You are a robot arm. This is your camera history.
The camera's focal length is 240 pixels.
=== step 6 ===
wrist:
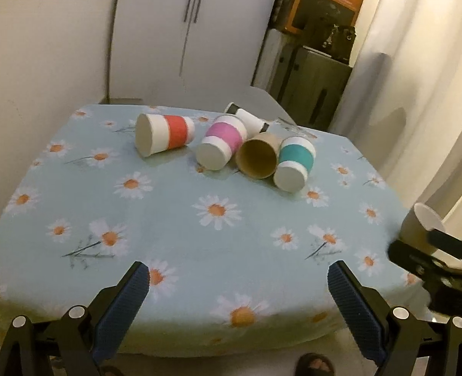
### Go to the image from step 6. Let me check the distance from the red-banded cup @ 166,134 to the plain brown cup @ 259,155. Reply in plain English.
Roughly 0.161 meters in a straight line.

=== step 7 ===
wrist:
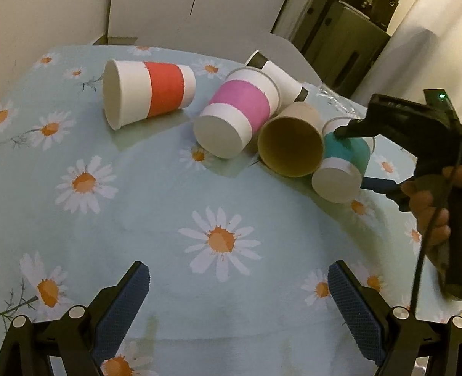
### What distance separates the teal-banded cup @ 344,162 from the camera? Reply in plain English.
0.221 meters from the camera.

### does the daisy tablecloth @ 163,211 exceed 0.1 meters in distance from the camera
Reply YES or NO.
YES

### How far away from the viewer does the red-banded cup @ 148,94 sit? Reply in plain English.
The camera is 0.204 meters from the red-banded cup @ 148,94.

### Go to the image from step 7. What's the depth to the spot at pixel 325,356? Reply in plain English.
About 0.151 meters from the camera.

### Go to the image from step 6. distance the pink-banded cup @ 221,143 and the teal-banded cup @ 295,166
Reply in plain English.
~0.122 meters

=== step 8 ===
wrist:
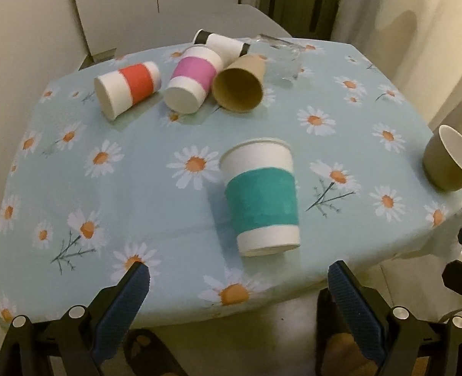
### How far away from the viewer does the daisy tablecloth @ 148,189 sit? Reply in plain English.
Depth: 0.259 meters.

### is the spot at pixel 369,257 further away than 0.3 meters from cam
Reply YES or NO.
NO

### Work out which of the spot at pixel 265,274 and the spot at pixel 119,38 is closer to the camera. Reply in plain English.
the spot at pixel 265,274

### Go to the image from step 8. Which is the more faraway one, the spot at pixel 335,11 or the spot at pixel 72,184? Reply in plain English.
The spot at pixel 335,11 is farther.

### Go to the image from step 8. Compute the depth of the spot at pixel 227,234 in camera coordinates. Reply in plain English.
It's roughly 0.233 meters from the lens.

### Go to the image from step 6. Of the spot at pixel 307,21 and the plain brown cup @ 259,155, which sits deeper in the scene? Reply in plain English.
The spot at pixel 307,21.

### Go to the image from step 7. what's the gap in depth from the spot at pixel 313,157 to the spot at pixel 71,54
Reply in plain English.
Something like 0.057 meters.

